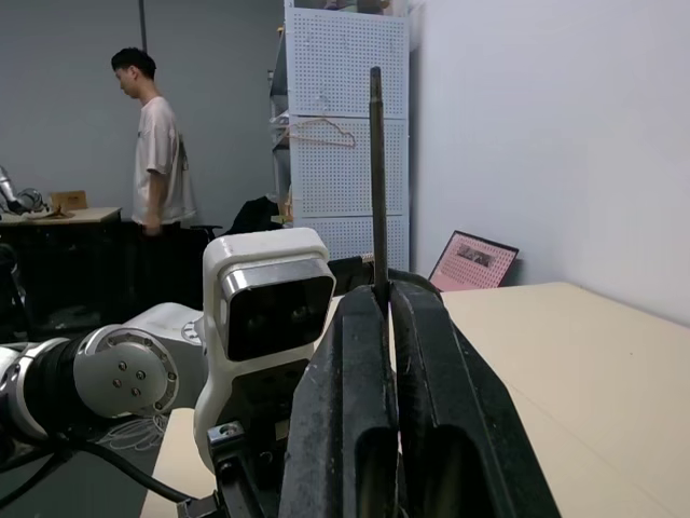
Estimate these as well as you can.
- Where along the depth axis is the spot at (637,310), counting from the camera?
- 29.0 inches
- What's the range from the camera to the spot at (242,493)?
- 5.6 inches
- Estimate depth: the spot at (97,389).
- 10.2 inches
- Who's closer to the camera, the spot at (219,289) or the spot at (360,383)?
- the spot at (360,383)
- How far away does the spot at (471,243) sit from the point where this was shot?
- 46.4 inches
